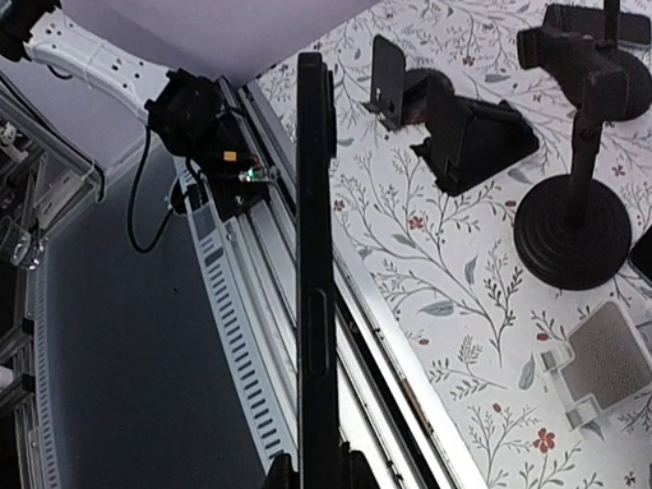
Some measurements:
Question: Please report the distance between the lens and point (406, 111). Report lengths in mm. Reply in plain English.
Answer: It's 485 millimetres away.

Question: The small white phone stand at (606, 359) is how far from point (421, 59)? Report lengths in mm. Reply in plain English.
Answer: Close to 435 millimetres.

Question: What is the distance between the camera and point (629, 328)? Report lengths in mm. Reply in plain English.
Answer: Depth: 218 millimetres.

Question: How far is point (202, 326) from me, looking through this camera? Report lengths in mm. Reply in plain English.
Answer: Depth: 477 millimetres.

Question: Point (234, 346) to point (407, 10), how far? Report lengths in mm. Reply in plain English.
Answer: About 536 millimetres apart.

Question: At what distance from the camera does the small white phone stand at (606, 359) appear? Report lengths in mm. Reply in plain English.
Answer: Roughly 239 millimetres.

